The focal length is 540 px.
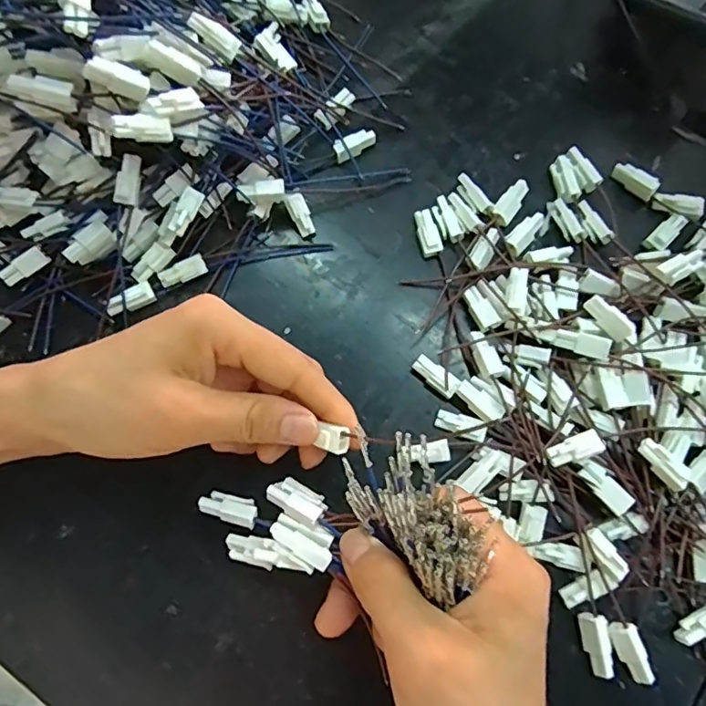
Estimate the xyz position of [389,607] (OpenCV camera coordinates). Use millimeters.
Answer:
(13, 88, 187)

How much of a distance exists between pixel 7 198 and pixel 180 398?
0.165m

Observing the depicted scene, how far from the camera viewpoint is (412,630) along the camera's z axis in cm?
18.1

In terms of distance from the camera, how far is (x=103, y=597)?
25.7 centimetres

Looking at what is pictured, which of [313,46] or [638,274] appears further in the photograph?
[313,46]

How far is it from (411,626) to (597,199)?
0.246 metres

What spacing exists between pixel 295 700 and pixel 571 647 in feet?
0.420

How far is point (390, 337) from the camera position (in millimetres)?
285

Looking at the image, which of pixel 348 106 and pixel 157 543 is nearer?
pixel 157 543

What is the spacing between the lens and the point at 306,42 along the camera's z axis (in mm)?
326

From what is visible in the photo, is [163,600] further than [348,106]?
No

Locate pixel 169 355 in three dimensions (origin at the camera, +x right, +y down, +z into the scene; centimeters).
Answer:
(-7.0, 0.1, 20.6)

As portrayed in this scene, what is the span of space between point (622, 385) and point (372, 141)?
18.7cm

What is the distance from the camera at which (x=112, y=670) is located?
0.250 meters

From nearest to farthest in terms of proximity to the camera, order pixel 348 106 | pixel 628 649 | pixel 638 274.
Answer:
pixel 628 649, pixel 638 274, pixel 348 106

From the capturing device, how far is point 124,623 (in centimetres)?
25.5

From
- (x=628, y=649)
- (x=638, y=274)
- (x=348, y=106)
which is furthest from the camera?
(x=348, y=106)

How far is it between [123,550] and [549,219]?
280 mm

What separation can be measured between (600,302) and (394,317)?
103 mm

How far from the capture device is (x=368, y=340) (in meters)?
0.285

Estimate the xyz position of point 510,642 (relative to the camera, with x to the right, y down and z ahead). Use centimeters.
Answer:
(5.4, 9.9, 18.5)

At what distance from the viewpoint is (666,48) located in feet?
1.003

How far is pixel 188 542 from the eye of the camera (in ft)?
0.855
